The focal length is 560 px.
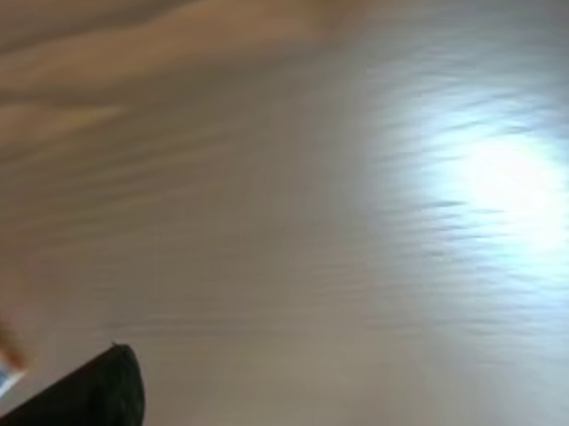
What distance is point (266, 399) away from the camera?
0.230 m

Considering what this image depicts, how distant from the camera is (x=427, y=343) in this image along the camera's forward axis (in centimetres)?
17.3

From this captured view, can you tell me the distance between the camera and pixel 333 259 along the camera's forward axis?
0.548 ft

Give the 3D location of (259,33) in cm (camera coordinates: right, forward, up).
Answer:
(-0.6, 13.1, 4.3)

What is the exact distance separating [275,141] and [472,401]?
0.109 meters

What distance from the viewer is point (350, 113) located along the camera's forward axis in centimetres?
13.4

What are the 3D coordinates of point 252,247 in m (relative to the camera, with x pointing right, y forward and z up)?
(-0.009, 0.178, -0.011)

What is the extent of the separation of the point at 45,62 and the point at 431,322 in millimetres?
135

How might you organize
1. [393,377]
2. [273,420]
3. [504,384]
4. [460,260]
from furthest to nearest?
[273,420], [393,377], [504,384], [460,260]

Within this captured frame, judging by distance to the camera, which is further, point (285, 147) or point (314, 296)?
point (314, 296)

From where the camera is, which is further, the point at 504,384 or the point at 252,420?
the point at 252,420

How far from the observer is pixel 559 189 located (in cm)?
12.3

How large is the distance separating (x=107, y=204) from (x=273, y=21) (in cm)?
9.6

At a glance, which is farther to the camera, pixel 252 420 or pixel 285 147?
pixel 252 420

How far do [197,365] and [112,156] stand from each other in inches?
3.89

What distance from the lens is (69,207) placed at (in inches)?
8.04

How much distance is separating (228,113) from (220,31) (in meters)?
0.022

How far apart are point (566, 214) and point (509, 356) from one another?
0.185ft

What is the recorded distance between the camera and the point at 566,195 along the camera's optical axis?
4.84 inches

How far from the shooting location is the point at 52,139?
185mm

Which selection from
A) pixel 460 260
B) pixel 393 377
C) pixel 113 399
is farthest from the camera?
pixel 393 377

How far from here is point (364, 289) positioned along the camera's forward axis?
0.557 ft

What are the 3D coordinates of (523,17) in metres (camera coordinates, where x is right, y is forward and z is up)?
(0.048, 0.104, 0.039)
